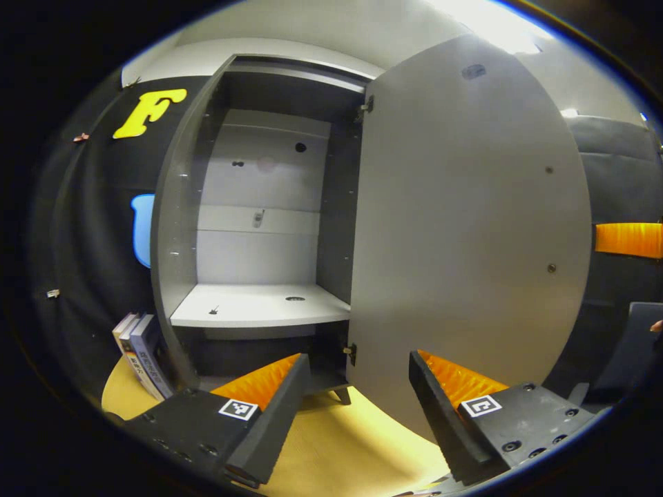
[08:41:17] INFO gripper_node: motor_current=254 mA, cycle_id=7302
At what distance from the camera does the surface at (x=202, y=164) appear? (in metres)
Approx. 0.460 m
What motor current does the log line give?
254 mA
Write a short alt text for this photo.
A fisheye view of a grey cabinet standing open on a yellow surface, with two gripper fingers in the foreground.
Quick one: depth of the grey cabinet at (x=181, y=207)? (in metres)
Approx. 0.359 m
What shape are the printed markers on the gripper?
They are square, with black and white patterns.
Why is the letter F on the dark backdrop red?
It isn't red; the letter F is yellow.
